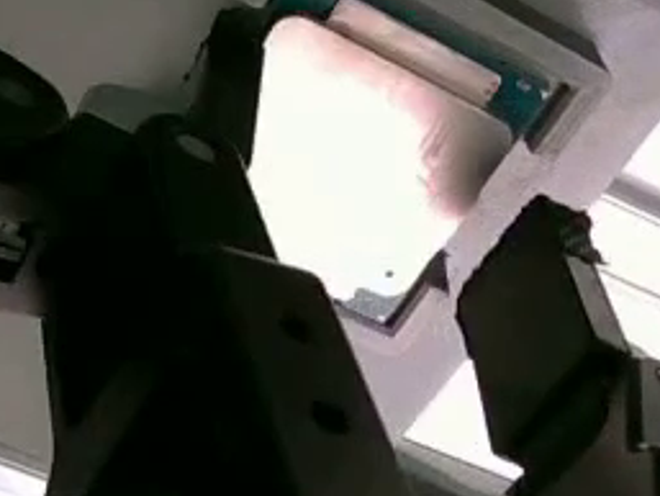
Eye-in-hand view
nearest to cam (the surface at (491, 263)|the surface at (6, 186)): The surface at (6, 186)
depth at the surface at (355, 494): 7.3 centimeters
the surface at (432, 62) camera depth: 15.5 centimeters
